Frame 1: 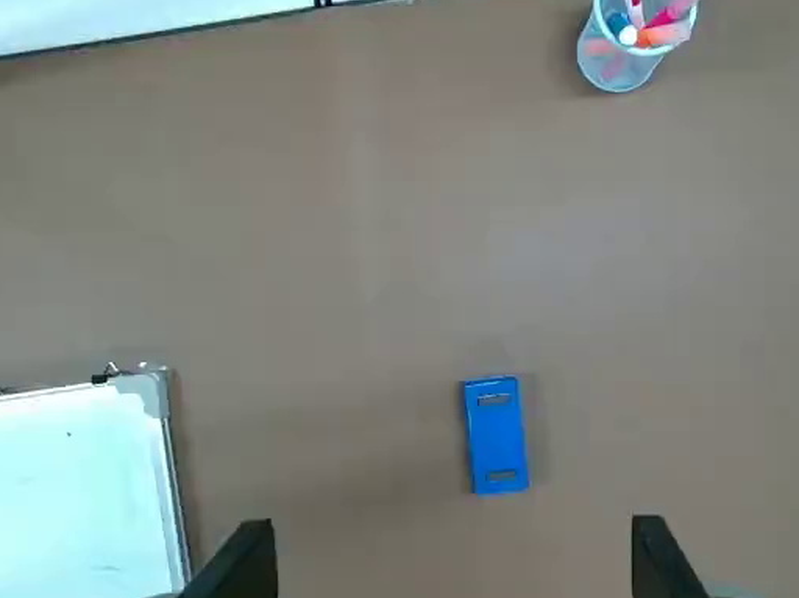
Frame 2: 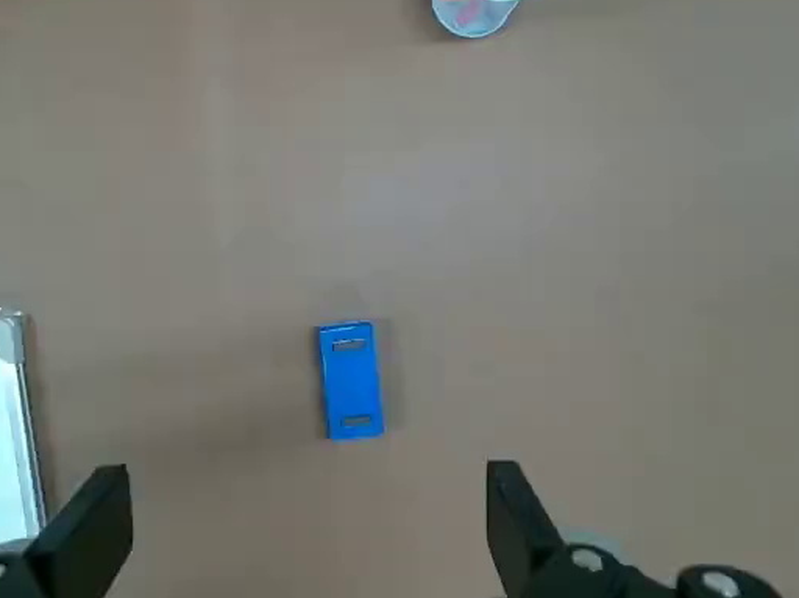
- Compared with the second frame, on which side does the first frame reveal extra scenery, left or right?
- Left
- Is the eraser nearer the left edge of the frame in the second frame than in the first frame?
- Yes
